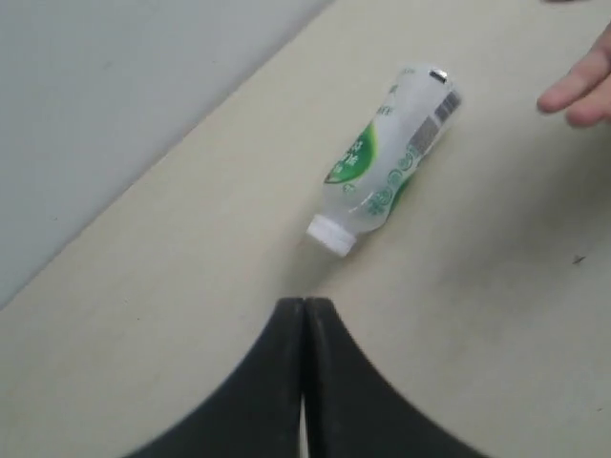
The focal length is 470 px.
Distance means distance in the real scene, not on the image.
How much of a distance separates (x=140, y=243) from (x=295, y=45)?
0.299 meters

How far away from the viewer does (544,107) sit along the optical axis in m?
0.282

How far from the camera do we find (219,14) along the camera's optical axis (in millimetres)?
512

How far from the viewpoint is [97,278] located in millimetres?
549

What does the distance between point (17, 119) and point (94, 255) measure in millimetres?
179

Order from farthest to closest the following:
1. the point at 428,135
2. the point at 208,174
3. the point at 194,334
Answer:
the point at 208,174, the point at 194,334, the point at 428,135

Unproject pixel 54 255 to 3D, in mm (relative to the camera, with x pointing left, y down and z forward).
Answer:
(311, 59, 594)

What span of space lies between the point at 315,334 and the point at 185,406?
393mm

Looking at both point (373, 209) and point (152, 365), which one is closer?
point (373, 209)

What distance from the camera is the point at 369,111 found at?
48.3 cm

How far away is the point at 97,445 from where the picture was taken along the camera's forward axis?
1.518 feet

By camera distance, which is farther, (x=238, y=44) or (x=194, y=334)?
(x=238, y=44)

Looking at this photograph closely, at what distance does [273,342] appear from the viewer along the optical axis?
0.302 feet

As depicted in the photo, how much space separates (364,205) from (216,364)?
20.8cm

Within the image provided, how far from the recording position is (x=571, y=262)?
35.0cm

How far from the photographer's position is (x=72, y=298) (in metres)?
0.553

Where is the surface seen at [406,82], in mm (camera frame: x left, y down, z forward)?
(-87, -106, 398)

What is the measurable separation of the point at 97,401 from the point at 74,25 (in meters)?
0.367

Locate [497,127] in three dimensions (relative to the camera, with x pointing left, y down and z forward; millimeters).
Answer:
(-171, -71, 416)

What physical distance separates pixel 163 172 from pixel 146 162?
1.12 inches

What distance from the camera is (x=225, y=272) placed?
477 millimetres

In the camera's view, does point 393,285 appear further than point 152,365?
No

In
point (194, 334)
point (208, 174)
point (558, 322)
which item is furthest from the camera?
point (208, 174)
